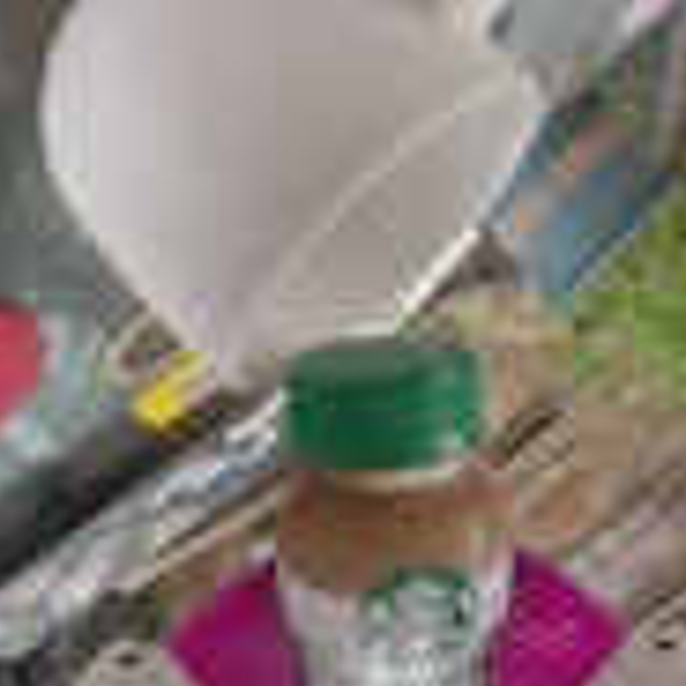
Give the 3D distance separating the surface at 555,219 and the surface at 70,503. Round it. About 38 cm
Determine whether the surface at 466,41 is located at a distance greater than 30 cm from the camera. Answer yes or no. No
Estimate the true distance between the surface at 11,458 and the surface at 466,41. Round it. About 30 cm
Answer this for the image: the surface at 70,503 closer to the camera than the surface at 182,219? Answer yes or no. No
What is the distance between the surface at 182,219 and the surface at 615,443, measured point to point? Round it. About 339 cm
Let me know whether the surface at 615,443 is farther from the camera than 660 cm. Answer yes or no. No
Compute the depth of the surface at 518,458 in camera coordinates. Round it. About 340 cm
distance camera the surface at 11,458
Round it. About 31 cm
